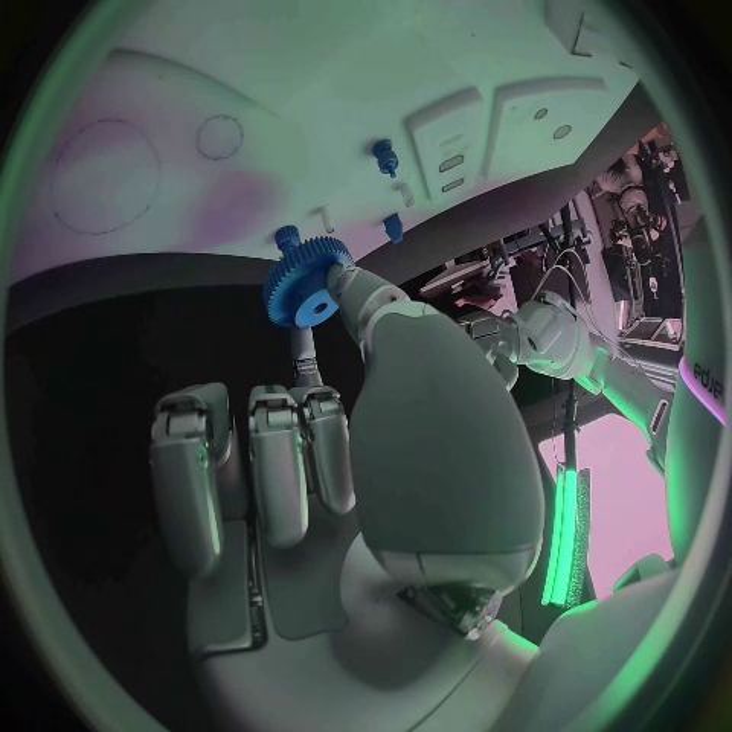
Relative to the camera, is the spot at 321,182 farther off than the spot at 436,177?
No
Guess how far the spot at 287,238 is from the lens.
Estimated at 0.157 m.
What depth would a depth sensor at the camera report for the spot at 304,186?
It's about 0.123 m away.
What's the camera depth reading for the spot at 354,205?
That's 0.169 m.
